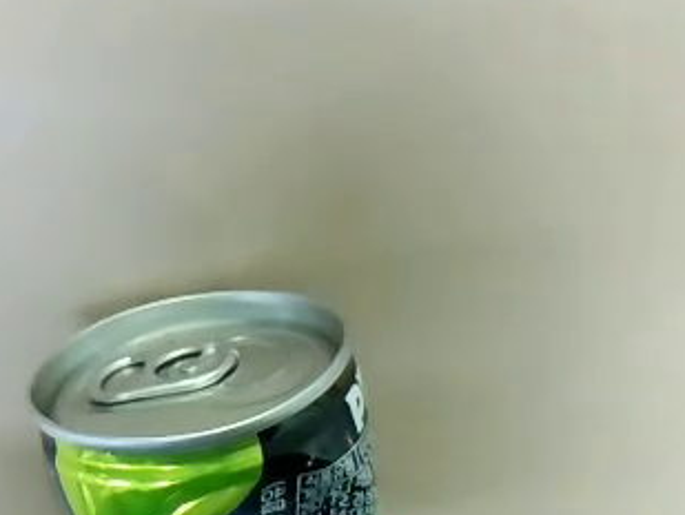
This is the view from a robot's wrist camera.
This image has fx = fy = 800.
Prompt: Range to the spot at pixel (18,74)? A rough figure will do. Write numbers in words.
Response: Thirteen centimetres.

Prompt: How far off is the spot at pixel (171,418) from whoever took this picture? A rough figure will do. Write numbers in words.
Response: Twelve centimetres.

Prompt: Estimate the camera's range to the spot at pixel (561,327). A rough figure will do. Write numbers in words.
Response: Seventeen centimetres.

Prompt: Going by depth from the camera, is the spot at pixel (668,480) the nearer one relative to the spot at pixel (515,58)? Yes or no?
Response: No.

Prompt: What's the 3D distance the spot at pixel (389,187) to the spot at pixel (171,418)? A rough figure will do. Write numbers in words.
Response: Six centimetres.

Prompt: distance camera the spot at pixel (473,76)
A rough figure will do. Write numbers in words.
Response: Fifteen centimetres.

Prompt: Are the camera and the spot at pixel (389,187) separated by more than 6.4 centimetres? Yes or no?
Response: Yes.

